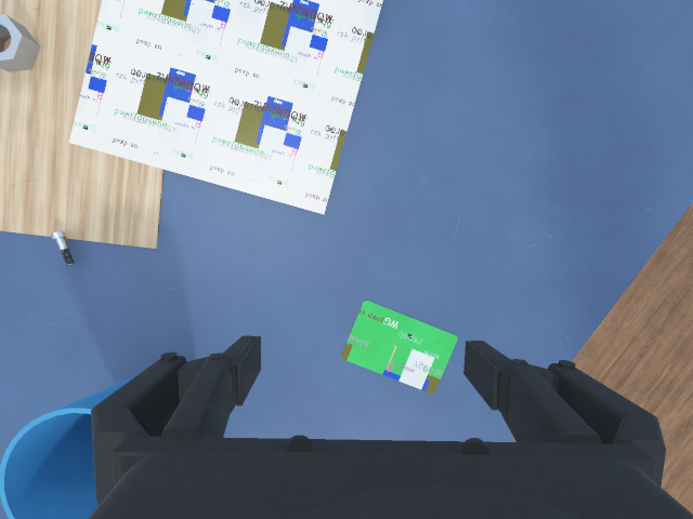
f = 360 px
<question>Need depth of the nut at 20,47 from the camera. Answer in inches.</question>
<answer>About 10.5 in from the camera.</answer>
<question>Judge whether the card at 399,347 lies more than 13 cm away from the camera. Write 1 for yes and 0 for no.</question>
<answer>1</answer>
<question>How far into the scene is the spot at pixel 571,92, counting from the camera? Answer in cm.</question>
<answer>Roughly 29.4 cm from the viewpoint.</answer>
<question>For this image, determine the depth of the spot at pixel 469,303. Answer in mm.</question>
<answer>About 303 mm from the camera.</answer>
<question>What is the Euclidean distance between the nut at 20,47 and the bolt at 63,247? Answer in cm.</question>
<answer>15.0 cm or so.</answer>
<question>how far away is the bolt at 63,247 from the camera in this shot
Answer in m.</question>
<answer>I'd say 0.285 m.</answer>
